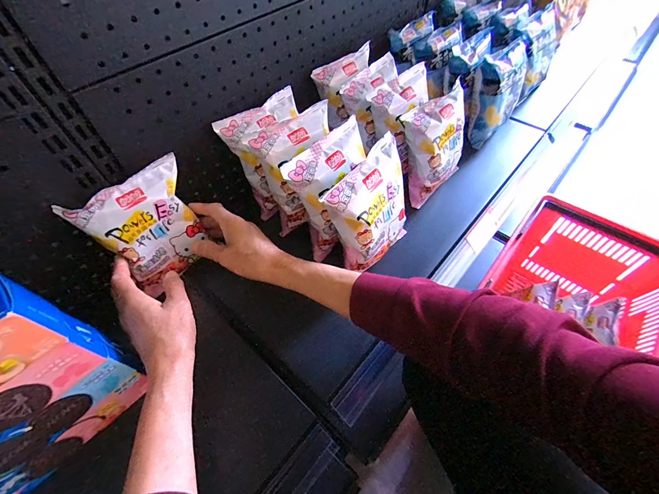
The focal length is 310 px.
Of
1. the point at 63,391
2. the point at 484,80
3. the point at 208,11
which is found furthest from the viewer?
the point at 484,80

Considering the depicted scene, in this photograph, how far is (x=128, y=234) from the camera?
1.218 ft

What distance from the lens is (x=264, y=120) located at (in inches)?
17.95

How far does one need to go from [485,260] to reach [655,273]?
331mm

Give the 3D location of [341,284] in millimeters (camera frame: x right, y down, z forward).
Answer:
(14, 42, 346)

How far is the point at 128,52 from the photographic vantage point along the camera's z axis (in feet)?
1.046

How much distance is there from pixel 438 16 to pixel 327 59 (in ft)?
1.165

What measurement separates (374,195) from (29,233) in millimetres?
399

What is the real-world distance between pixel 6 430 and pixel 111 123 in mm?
305

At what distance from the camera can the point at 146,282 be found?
0.419 metres

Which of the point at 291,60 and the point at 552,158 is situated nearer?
the point at 291,60

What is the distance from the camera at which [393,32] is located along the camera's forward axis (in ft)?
1.936

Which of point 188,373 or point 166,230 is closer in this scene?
point 188,373

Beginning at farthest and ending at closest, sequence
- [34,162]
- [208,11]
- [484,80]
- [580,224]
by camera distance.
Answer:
[580,224] → [484,80] → [208,11] → [34,162]

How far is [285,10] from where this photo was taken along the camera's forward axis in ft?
1.392

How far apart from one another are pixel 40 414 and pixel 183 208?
0.247 m

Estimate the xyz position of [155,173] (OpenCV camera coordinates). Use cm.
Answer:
(-21.7, -9.1, 38.3)

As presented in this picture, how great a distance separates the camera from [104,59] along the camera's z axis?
12.08 inches

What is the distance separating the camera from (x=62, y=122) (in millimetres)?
316

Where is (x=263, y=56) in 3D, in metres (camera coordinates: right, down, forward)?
(-0.094, -0.272, 0.441)

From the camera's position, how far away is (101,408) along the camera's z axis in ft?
1.102

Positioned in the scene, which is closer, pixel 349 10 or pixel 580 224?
pixel 349 10

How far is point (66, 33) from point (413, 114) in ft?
1.297
